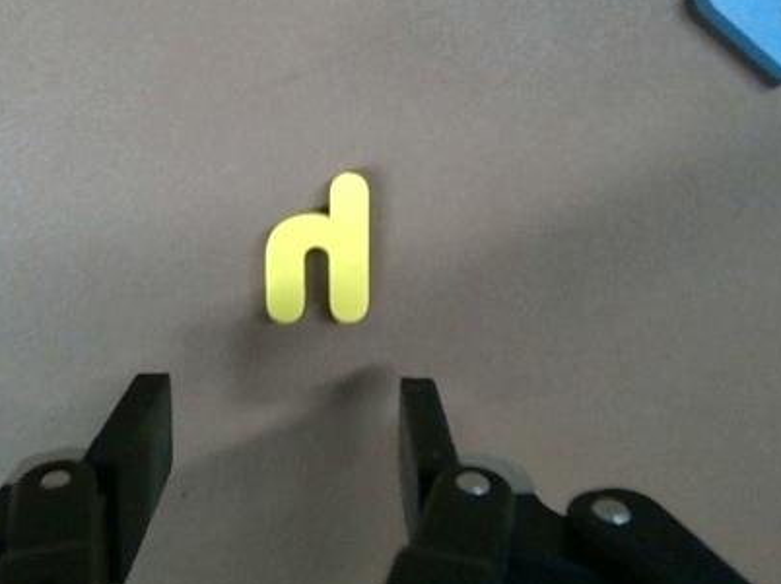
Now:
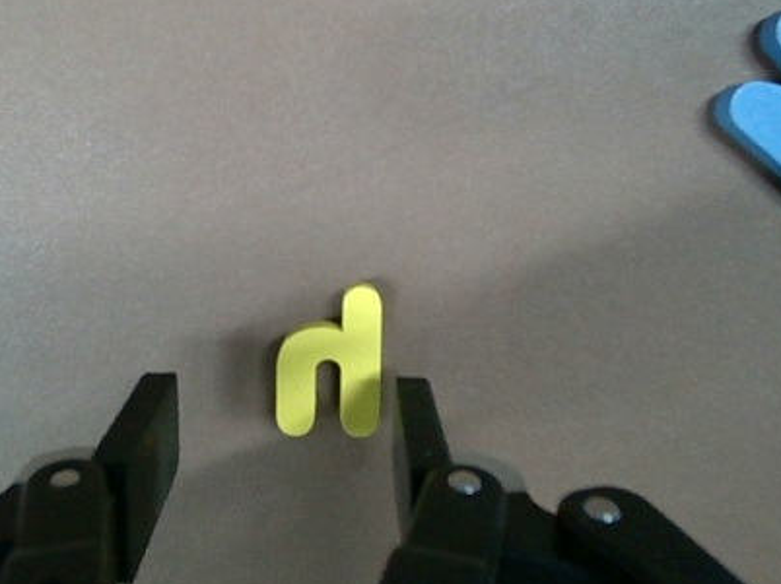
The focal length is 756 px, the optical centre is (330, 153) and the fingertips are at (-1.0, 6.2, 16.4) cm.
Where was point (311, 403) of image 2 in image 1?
[300, 290]
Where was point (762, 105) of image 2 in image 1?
out of view
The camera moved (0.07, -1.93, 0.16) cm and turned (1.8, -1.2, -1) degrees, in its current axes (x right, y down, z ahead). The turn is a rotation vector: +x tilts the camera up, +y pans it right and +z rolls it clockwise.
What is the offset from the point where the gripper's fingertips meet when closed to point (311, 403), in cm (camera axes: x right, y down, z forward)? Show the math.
Match in image 1: (300, 290)
Lens distortion: small
Without the rotation = (300, 290) rotated by (-1.8, 1.2, 1) degrees = (313, 314)
Parallax in y = 314 - 403 = -89 px
Pixels from centre = 314 - 153 = 161 px
Depth = (focal length · move down - pixels from centre · move ahead) / parallax = (756 · (-1.93) - 161 · 0.16) / (-89) = (-1459.08 - 25.76) / (-89) = -1484.84 / (-89) = 16.7 cm
Right of the camera = (x - centre x) · depth / focal length = (311 - 330) · 16.7 / 756 = -0.4 cm
Down from the camera = (y - centre y) · depth / focal length = (403 - 153) · 16.7 / 756 = 5.5 cm
Offset = (right, down, depth) - fingertips = (-0.4, 5.5, 16.7) - (-1.0, 6.2, 16.4) = (0.6, -0.7, 0.3) cm
Would the fingertips close on that exact spot? yes
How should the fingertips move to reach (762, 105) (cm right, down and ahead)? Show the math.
Match in image 1: out of view, so can't triangulate
Depth ≈ 16.3 cm
Right of the camera = (x - centre x) · depth / focal length = (762 - 330) · 16.3 / 756 = 9.3 cm
Down from the camera = (y - centre y) · depth / focal length = (105 - 153) · 16.3 / 756 = -1.0 cm
Offset = (right, down, depth) - fingertips = (9.3, -1.0, 16.3) - (-1.0, 6.2, 16.4) = (10.3, -7.2, -0.1) cm
Would the fingertips close on that exact spot? no
